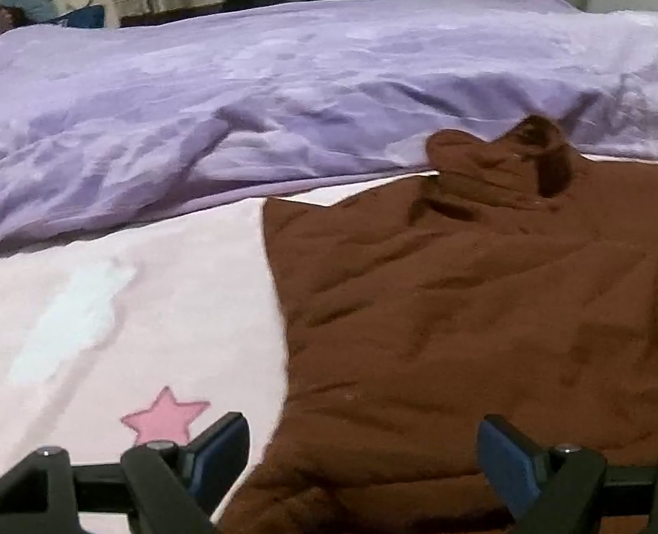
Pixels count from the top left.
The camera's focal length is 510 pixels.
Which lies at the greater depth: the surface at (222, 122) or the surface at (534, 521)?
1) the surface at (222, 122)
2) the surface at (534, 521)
1) the surface at (222, 122)
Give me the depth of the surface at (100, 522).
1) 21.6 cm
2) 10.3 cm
1) 21.6 cm
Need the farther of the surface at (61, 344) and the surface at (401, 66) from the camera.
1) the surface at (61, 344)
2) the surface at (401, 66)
2) the surface at (401, 66)
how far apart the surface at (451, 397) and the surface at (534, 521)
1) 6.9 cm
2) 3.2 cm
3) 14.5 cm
3) 14.5 cm
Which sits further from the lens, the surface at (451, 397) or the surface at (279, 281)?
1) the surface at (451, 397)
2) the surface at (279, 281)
2) the surface at (279, 281)
